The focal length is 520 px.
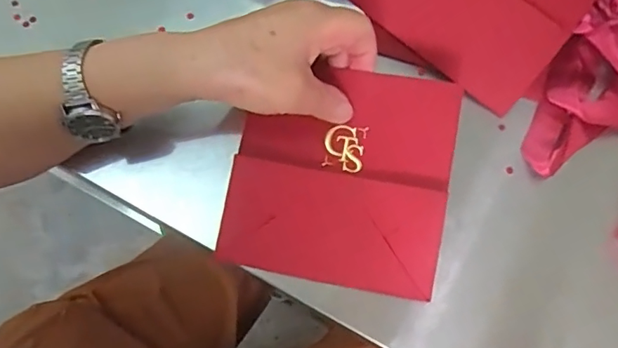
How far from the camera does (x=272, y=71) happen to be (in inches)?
11.65

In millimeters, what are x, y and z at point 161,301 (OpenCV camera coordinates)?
(-147, 127, 517)

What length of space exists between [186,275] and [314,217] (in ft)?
0.789

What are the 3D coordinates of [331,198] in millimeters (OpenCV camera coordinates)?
(14, 16, 335)

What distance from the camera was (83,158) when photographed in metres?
0.358

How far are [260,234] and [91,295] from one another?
267mm

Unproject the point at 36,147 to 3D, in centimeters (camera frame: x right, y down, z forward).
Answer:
(-16.7, -1.6, 31.8)

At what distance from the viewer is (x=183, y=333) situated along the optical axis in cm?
51.1

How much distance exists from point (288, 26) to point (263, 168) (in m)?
0.092

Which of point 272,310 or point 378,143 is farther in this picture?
point 272,310

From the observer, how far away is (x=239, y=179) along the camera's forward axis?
33.8 cm

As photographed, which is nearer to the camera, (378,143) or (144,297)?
(378,143)

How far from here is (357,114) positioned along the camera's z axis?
1.138 feet

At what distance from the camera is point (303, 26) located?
30.0 centimetres

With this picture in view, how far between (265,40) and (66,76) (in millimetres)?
116

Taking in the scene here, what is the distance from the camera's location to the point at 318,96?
1.048ft

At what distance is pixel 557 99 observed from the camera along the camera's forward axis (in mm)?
366

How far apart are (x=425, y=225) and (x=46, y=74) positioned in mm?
242

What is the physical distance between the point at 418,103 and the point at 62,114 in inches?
8.54

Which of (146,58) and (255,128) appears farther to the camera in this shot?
(255,128)

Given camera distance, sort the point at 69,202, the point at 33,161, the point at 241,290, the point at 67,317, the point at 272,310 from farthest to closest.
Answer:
the point at 69,202 > the point at 272,310 > the point at 241,290 > the point at 67,317 > the point at 33,161

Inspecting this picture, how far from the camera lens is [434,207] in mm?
323

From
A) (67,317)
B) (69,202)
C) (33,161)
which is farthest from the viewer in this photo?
(69,202)
